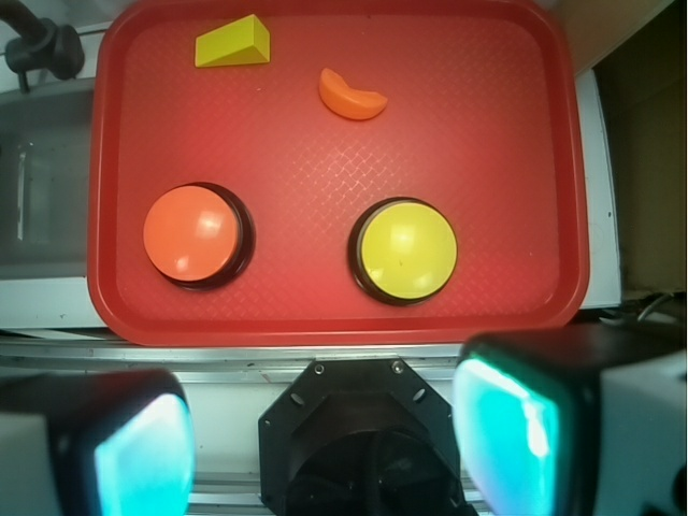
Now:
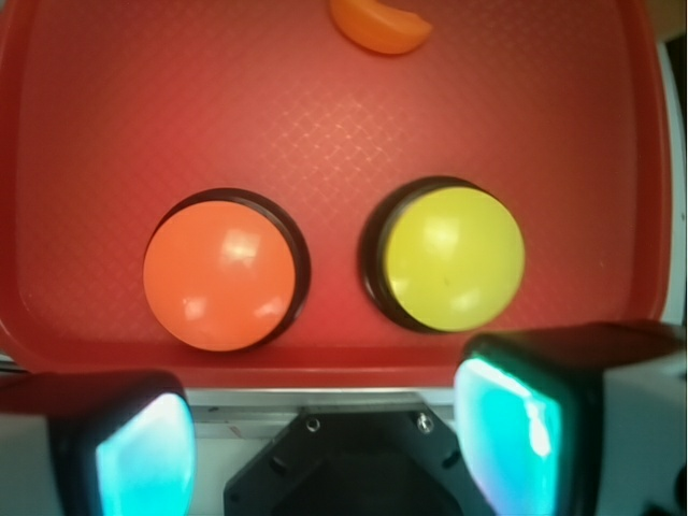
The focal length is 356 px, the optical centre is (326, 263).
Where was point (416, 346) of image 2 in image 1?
[392, 317]
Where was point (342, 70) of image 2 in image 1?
[330, 132]
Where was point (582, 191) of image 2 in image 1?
[509, 201]
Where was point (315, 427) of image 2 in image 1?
[320, 371]
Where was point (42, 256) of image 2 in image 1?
[134, 262]
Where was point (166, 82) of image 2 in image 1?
[215, 146]
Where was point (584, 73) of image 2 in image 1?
[505, 117]
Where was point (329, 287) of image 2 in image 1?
[327, 276]
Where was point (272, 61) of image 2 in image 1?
[284, 130]
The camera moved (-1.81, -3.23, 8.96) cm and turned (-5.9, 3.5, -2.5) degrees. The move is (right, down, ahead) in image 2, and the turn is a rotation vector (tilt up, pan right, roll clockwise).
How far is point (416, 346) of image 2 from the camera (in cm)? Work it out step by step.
In image 1: (392, 317)
Lens distortion: small
With the camera's turn undone = (392, 317) rotated by (5.9, -3.5, 2.5) degrees = (368, 282)
Parallax in y = 282 - 346 = -64 px
Pixels from centre = 282 - 263 = 19 px
Depth = (focal length * move down - pixels from centre * move ahead) / parallax = (356 * (-3.23) - 19 * 8.96) / (-64) = (-1149.88 - 170.24) / (-64) = -1320.12 / (-64) = 20.6 cm
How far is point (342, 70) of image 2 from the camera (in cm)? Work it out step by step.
In image 1: (330, 132)
Lens distortion: small
With the camera's turn undone = (330, 132) rotated by (5.9, -3.5, 2.5) degrees = (315, 88)
Parallax in x = 315 - 342 = -27 px
Pixels from centre = 315 - 326 = -11 px
Depth = (focal length * move right - pixels from centre * move ahead) / parallax = (356 * (-1.81) - (-11) * 8.96) / (-27) = (-644.36 - (-98.56)) / (-27) = -545.8 / (-27) = 20.2 cm
